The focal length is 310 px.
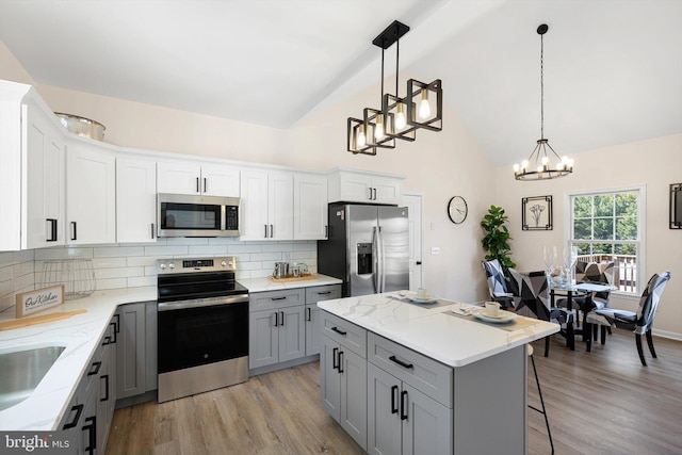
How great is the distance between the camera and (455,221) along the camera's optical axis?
18.7ft

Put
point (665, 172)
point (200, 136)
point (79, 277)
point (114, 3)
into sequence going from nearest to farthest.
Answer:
1. point (114, 3)
2. point (79, 277)
3. point (200, 136)
4. point (665, 172)

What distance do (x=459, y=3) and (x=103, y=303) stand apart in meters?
3.33

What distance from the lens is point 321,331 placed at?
2.45 meters

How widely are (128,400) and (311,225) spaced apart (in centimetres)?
238

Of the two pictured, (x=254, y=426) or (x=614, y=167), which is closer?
(x=254, y=426)

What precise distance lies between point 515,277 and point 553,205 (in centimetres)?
244

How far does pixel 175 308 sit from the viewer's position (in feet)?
8.89

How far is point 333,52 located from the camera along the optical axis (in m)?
2.40

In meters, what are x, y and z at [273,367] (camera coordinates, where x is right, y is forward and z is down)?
(-0.72, 3.31, 1.48)

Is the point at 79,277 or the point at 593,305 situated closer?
the point at 79,277

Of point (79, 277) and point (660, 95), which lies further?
point (660, 95)

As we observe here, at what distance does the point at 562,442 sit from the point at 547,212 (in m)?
4.29

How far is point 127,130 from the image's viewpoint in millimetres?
3164

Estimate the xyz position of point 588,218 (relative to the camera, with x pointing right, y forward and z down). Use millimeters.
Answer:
(4023, 5082, -138)

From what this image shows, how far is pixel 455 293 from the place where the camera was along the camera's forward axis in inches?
225

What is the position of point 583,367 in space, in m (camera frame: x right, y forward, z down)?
(2.61, 3.37, 1.50)

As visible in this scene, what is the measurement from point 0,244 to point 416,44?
2.75 meters

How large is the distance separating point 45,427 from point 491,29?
530 centimetres

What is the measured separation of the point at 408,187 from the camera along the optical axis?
16.9ft

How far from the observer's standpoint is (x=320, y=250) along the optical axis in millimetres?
4098

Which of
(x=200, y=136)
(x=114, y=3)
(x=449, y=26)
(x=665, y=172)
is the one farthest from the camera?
(x=665, y=172)

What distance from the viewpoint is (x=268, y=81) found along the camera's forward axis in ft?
9.17
